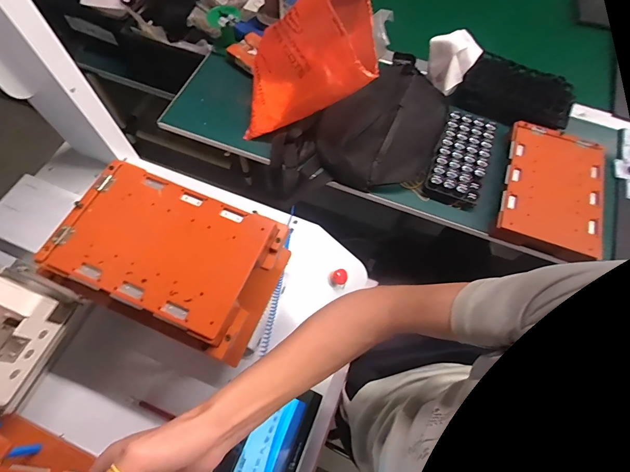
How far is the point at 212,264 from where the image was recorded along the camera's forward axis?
0.44 metres

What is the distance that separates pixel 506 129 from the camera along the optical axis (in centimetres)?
72.4

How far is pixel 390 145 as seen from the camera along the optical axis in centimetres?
68.5

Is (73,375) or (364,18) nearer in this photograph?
(73,375)

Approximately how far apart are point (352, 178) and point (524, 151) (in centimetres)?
32.8

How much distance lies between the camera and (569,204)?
0.64m

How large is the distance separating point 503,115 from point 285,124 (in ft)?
1.55

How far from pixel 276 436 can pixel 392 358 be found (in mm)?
251

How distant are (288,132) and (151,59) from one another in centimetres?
64.2

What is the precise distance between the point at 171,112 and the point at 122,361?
0.47 meters

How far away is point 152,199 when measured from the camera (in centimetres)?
47.7

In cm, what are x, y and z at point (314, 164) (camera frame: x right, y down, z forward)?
(0.0, -13.7, 68.9)

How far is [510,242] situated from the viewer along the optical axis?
0.64 metres

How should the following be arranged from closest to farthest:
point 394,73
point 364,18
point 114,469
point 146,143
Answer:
point 114,469, point 364,18, point 394,73, point 146,143

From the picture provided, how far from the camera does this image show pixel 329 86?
617 mm

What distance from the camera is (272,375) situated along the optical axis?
1.247 ft

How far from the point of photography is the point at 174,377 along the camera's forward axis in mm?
547

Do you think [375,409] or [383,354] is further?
[383,354]

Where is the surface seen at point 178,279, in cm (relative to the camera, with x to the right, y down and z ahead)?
(-16.3, 5.2, 43.2)

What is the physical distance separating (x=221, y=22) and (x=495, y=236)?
67.7cm

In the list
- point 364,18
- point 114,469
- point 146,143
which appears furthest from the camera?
point 146,143

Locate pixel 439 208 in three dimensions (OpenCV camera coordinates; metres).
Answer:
(0.227, -0.051, 0.661)

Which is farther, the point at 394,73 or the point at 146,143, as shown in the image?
the point at 146,143
